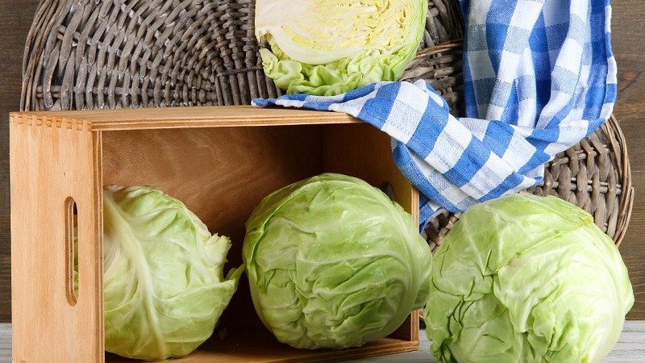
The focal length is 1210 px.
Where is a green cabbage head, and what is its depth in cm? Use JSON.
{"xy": [334, 262], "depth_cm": 115.5}
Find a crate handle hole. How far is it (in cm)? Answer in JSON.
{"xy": [72, 252], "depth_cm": 111.4}
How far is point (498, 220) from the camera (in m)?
1.09
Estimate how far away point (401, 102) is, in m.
1.22
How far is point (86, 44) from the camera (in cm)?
135.8
